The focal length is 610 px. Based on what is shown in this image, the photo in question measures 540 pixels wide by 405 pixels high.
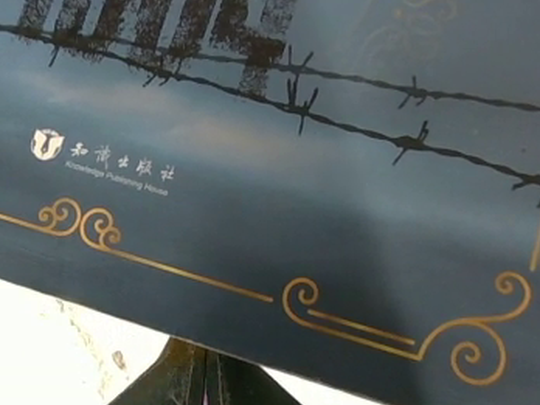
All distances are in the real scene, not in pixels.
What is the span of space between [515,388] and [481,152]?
0.04 metres

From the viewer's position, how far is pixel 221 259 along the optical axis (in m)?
0.10

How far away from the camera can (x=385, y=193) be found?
0.335ft

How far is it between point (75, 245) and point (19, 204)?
0.01 metres

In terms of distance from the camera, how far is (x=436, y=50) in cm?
10.7

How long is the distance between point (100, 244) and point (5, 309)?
1.045ft

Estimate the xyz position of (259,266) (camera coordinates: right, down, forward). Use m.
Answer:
(-0.002, 0.011, 0.099)

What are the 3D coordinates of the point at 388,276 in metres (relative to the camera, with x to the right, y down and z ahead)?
(0.019, 0.012, 0.099)

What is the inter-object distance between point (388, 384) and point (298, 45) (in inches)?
2.31

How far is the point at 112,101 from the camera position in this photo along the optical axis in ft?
0.34

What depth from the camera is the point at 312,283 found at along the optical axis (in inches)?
3.90

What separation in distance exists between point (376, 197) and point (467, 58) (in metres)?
0.03

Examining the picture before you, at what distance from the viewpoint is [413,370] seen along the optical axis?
9.6cm

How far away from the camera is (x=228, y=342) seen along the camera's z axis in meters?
0.10

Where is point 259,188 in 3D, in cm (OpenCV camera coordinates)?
(-0.2, -0.2, 10.2)

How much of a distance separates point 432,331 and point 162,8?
72mm

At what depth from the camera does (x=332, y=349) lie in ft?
0.32

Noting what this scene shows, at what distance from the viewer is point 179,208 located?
0.332 feet
